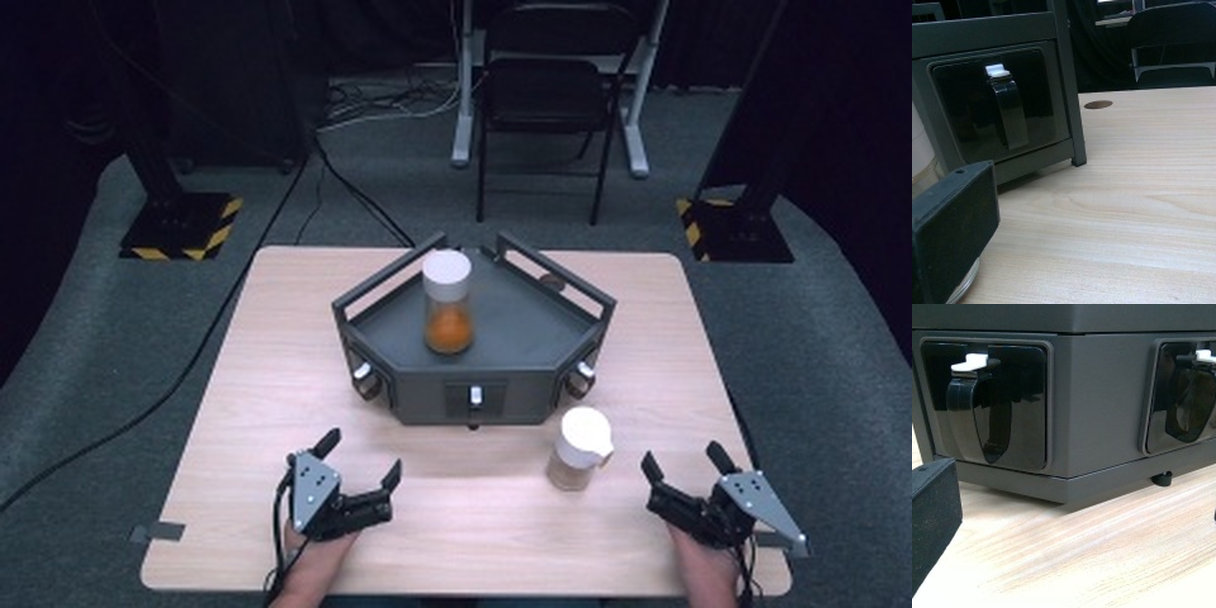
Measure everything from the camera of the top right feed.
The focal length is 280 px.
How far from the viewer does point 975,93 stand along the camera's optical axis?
10.57 inches

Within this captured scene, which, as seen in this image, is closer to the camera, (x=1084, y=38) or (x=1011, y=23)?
(x=1011, y=23)

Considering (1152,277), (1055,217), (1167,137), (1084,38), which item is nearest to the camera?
(1152,277)

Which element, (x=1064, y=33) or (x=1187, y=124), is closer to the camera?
(x=1064, y=33)

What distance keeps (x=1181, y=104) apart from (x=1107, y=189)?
1.083 ft

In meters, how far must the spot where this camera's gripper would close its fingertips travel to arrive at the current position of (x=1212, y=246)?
0.158

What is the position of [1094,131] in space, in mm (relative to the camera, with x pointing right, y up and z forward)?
(56, 37, 487)

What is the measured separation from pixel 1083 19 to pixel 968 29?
83.04 inches

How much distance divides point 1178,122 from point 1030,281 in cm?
36.7

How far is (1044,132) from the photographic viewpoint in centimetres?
33.2

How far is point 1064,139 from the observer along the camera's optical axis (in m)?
0.353

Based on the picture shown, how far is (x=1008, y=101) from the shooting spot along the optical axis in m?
0.271

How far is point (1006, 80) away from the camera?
0.890 feet

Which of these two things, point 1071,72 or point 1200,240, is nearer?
point 1200,240

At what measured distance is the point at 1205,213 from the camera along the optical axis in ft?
0.813

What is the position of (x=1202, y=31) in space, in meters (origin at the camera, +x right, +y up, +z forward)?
(0.606, 0.532, 1.131)

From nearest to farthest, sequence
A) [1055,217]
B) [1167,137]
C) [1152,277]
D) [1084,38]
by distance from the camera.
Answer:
[1152,277] < [1055,217] < [1167,137] < [1084,38]

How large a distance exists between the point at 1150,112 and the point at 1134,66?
154.0 cm

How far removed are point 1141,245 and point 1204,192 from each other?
3.94 inches

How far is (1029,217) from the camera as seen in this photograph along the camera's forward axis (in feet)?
0.973

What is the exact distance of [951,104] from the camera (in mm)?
262

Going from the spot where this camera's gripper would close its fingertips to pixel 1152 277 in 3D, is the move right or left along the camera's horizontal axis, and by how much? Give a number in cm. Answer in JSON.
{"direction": "right", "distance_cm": 4.1}

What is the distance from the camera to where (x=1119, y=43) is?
7.100ft

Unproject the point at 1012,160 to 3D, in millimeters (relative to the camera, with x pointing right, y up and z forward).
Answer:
(-56, -9, 320)

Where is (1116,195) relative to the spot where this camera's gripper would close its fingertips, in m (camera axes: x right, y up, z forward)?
(0.034, -0.042, 0.194)

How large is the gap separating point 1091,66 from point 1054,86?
6.867ft

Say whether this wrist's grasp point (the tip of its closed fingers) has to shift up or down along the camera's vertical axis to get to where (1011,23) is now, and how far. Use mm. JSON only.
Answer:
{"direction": "up", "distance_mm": 127}
